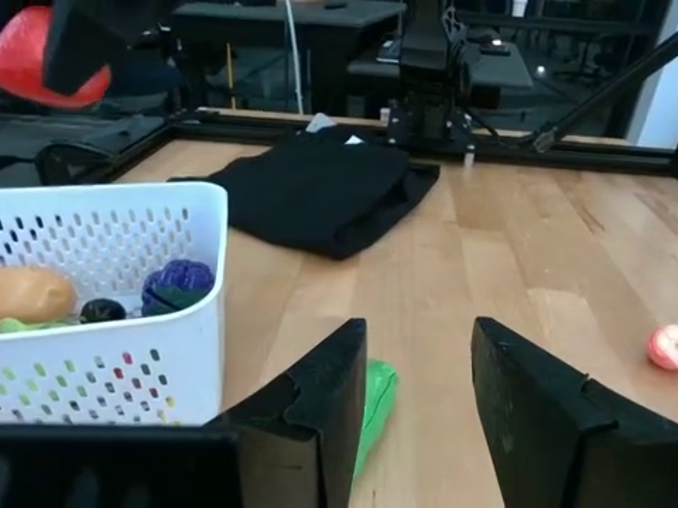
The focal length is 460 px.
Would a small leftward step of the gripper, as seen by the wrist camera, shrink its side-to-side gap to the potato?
yes
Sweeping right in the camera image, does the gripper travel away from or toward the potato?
away from
